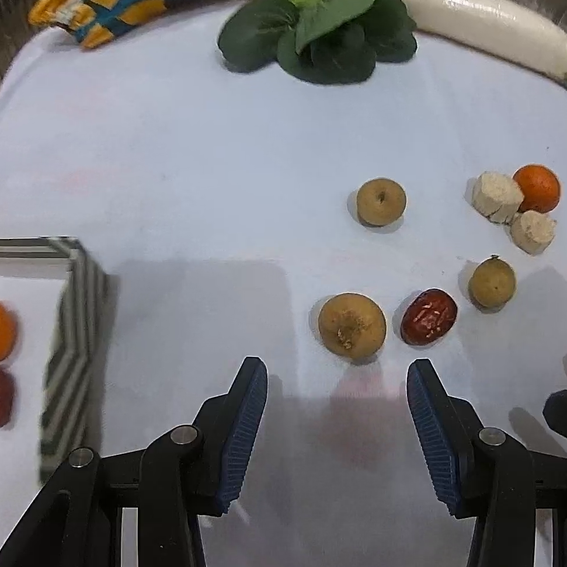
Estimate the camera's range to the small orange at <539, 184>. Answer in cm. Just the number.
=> 19
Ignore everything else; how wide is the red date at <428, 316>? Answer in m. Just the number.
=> 0.02
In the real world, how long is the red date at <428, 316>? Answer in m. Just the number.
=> 0.03
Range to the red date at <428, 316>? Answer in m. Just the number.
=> 0.15
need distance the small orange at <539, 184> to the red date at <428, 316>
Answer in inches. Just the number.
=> 5
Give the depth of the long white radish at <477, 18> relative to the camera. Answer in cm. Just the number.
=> 26
